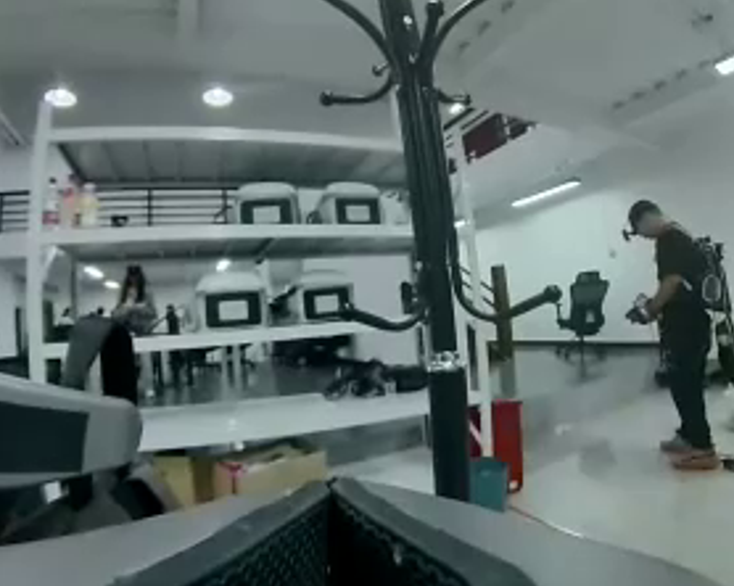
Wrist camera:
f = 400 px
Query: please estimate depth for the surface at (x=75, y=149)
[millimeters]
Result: 1317 mm.
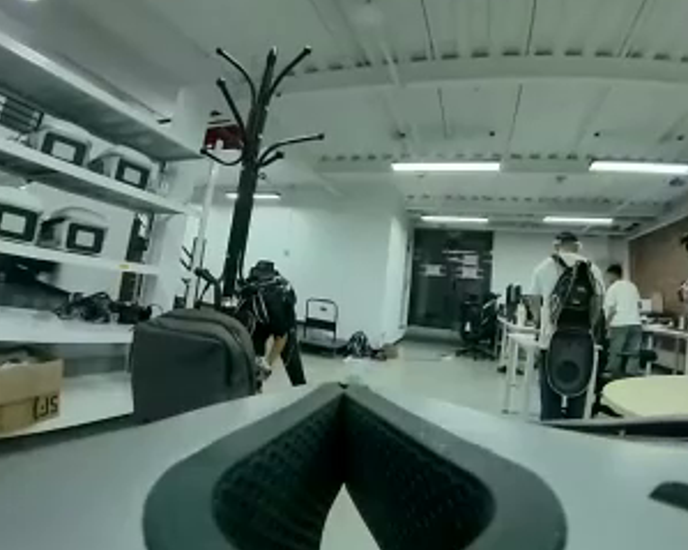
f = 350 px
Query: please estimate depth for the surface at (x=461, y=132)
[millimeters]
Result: 3397 mm.
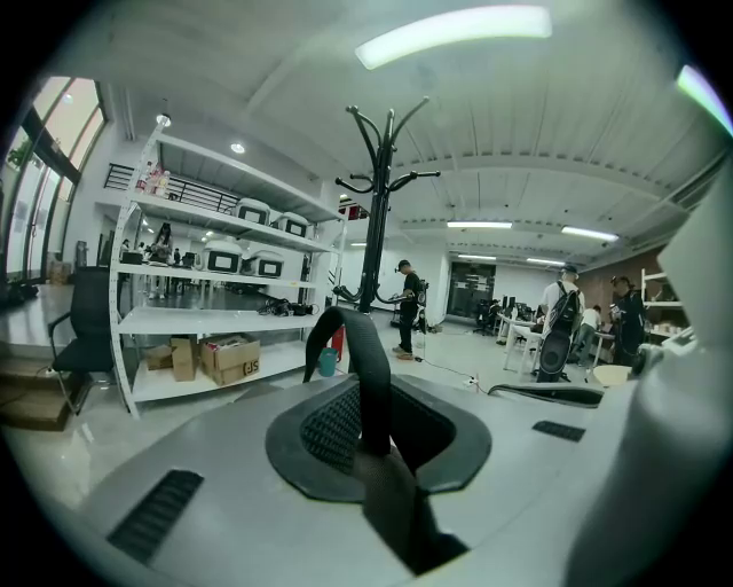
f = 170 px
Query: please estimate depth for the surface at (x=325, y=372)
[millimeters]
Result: 1757 mm.
